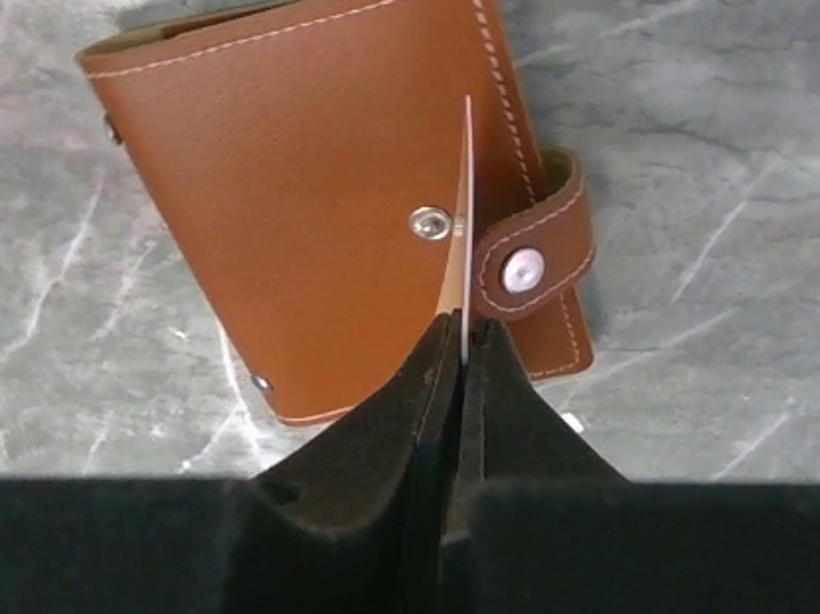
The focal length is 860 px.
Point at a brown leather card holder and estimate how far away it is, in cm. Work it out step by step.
Position in the image: (285, 103)
Edge pixels: (177, 239), (569, 153)
Apparent size = sqrt((569 - 177)**2 + (239 - 153)**2) = 401 px
True size ~ 8.2 cm
Depth = focal length * true size / apparent size = 860 * 8.2 / 401 = 17.6 cm
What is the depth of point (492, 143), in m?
0.168
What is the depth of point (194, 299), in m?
0.209
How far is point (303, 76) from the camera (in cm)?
15.7
